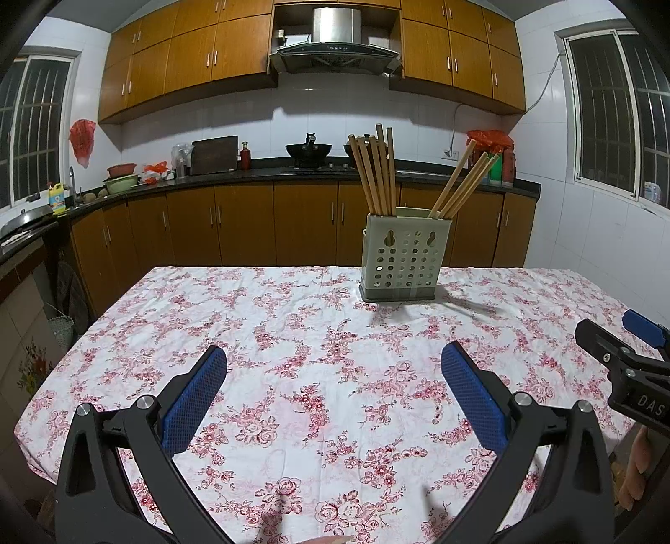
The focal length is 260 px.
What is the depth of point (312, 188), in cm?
146.1
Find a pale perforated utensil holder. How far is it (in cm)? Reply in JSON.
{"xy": [403, 248], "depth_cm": 38.6}
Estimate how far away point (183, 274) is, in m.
0.492
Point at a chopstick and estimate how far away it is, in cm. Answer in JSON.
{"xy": [352, 140], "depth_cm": 27.7}
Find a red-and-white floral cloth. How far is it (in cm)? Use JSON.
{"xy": [336, 427], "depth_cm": 21.1}
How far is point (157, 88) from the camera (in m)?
1.230
